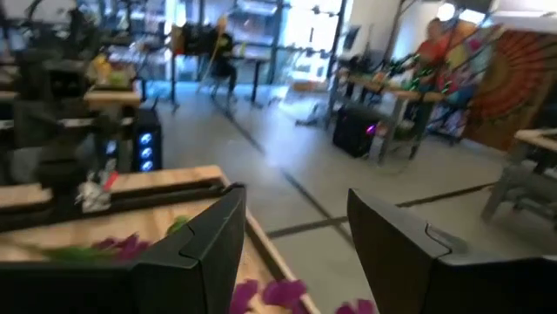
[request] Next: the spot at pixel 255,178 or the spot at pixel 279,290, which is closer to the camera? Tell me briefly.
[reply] The spot at pixel 279,290, I think.
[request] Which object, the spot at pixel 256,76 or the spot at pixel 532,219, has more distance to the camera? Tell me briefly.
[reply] The spot at pixel 256,76.
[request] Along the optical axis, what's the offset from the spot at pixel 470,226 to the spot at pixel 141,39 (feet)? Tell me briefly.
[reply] About 5.0 ft.
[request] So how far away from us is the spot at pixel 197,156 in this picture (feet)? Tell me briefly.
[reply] It's 9.4 ft away.
